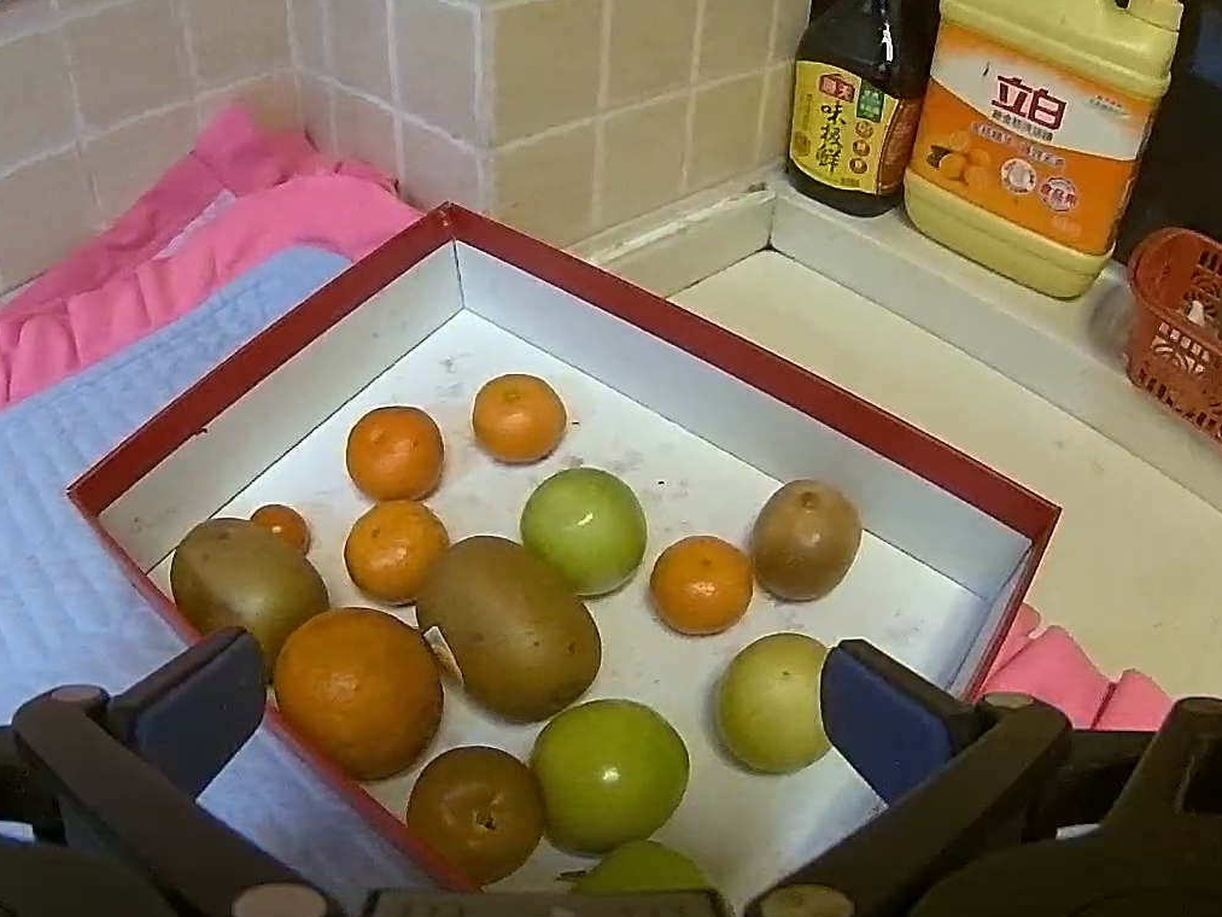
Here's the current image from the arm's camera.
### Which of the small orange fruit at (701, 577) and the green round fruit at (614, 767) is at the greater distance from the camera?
Of the small orange fruit at (701, 577) and the green round fruit at (614, 767), the one farther from the camera is the small orange fruit.

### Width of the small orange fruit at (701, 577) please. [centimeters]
The small orange fruit at (701, 577) is roughly 3.8 centimeters across.

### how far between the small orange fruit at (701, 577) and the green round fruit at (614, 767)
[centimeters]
Straight-line distance, the small orange fruit at (701, 577) to the green round fruit at (614, 767): 8.6 centimeters.

